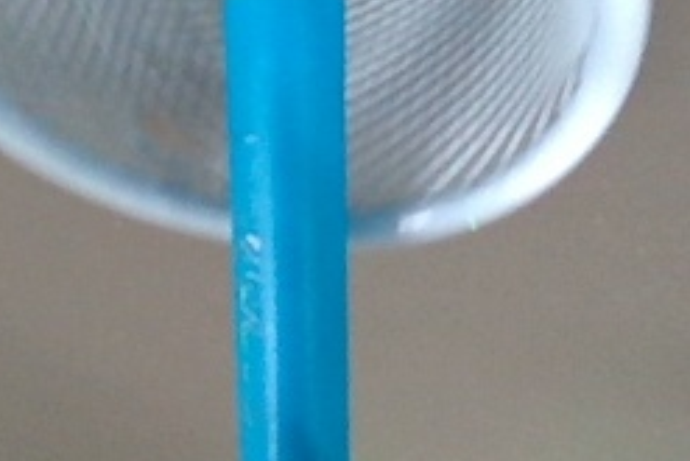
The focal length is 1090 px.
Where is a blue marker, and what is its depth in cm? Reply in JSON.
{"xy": [286, 4], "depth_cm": 12.7}
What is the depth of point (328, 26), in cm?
12.9
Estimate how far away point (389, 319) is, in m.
0.343
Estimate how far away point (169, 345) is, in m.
0.380
